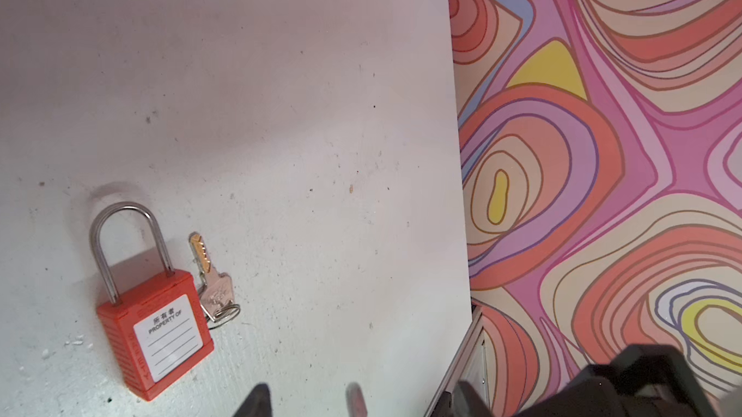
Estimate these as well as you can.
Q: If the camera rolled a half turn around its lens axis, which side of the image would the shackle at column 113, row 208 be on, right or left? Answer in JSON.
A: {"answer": "right"}
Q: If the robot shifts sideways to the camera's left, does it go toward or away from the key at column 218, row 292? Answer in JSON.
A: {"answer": "toward"}
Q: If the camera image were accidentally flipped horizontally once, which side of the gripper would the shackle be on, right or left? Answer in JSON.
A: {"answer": "right"}
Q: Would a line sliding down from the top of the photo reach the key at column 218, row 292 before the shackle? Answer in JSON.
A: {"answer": "no"}
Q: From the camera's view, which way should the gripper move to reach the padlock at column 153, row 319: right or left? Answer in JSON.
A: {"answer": "left"}
